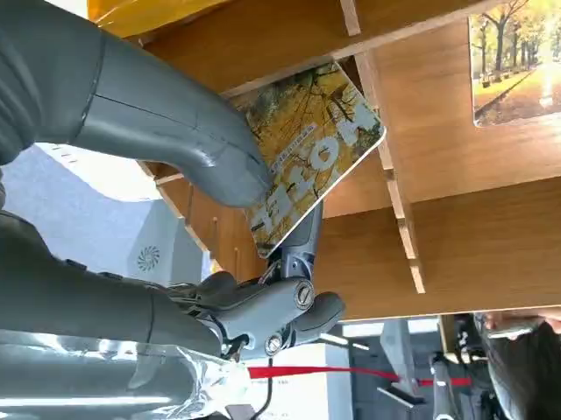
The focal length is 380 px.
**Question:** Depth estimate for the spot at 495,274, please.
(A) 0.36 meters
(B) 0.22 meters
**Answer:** (B)

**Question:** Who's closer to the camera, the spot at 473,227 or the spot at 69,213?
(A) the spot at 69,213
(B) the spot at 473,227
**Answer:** (B)

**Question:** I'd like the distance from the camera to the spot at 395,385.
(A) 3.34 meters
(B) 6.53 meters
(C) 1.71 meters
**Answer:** (A)

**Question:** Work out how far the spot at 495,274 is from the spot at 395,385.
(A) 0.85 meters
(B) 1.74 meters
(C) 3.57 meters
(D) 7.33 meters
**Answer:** (C)

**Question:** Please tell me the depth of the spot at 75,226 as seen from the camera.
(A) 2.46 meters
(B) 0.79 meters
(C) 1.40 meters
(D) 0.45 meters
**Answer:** (A)

